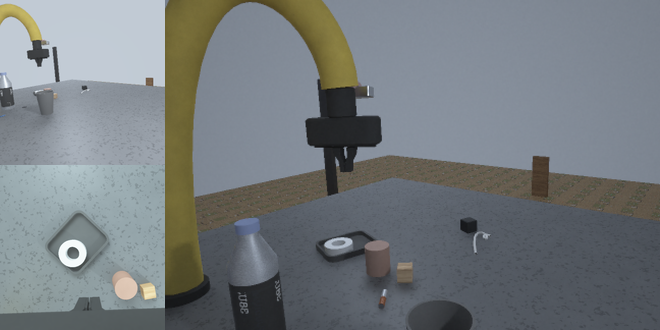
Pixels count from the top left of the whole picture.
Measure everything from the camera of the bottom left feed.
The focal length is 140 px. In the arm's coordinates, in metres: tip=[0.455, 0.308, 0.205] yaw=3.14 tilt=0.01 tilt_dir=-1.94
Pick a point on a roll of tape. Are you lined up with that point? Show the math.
Roll of tape: at (67, 258)
Spot straight below the gripper: (94, 265)
Error right in the picture ≈ -0.061 m
Error up in the picture ≈ 0.023 m
Picture right, in the arm's axes = (cos(yaw), sin(yaw)) = (cos(3.14), sin(3.14)) = (-1.000, 0.002)
Picture up, in the arm's axes = (-sin(yaw), cos(yaw)) = (-0.002, -1.000)
Move = error right · picture right + error up · picture up = -0.061 · (-1.000, 0.002) + 0.023 · (-0.002, -1.000) = (0.061, -0.023) m
Target = tip + move = (0.455, 0.308) + (0.061, -0.023) = (0.516, 0.285) m
Distance to move = √(0.061² + (-0.023)²) = 0.065 m
Lined up (within 0.02 m)? 0.065 ≥ 0.02, so no
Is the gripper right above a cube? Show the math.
Cube: at (147, 290)
Spot straight below the gripper: (94, 265)
Error right in the picture ≈ 0.126 m
Error up in the picture ≈ -0.059 m
Picture right, in the arm's axes = (cos(yaw), sin(yaw)) = (cos(3.14), sin(3.14)) = (-1.000, 0.002)
Picture up, in the arm's axes = (-sin(yaw), cos(yaw)) = (-0.002, -1.000)
Move = error right · picture right + error up · picture up = 0.126 · (-1.000, 0.002) + (-0.059) · (-0.002, -1.000) = (-0.126, 0.059) m
Target = tip + move = (0.455, 0.308) + (-0.126, 0.059) = (0.329, 0.367) m
Distance to move = √((-0.126)² + 0.059²) = 0.139 m
Lined up (within 0.02 m)? 0.139 ≥ 0.02, so no
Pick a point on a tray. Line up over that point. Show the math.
Tray: at (81, 233)
Spot straight below the gripper: (94, 265)
Error right in the picture ≈ -0.029 m
Error up in the picture ≈ 0.081 m
Picture right, in the arm's axes = (cos(yaw), sin(yaw)) = (cos(3.14), sin(3.14)) = (-1.000, 0.002)
Picture up, in the arm's axes = (-sin(yaw), cos(yaw)) = (-0.002, -1.000)
Move = error right · picture right + error up · picture up = -0.029 · (-1.000, 0.002) + 0.081 · (-0.002, -1.000) = (0.029, -0.081) m
Target = tip + move = (0.455, 0.308) + (0.029, -0.081) = (0.484, 0.227) m
Distance to move = √(0.029² + (-0.081)²) = 0.086 m
Lined up already (within 0.02 m)? 0.086 ≥ 0.02, so no
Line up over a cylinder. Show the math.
Cylinder: at (124, 285)
Spot straight below the gripper: (94, 265)
Error right in the picture ≈ 0.065 m
Error up in the picture ≈ -0.033 m
Picture right, in the arm's axes = (cos(yaw), sin(yaw)) = (cos(3.14), sin(3.14)) = (-1.000, 0.002)
Picture up, in the arm's axes = (-sin(yaw), cos(yaw)) = (-0.002, -1.000)
Move = error right · picture right + error up · picture up = 0.065 · (-1.000, 0.002) + (-0.033) · (-0.002, -1.000) = (-0.065, 0.033) m
Target = tip + move = (0.455, 0.308) + (-0.065, 0.033) = (0.390, 0.341) m
Distance to move = √((-0.065)² + 0.033²) = 0.073 m
Lined up already (within 0.02 m)? 0.073 ≥ 0.02, so no
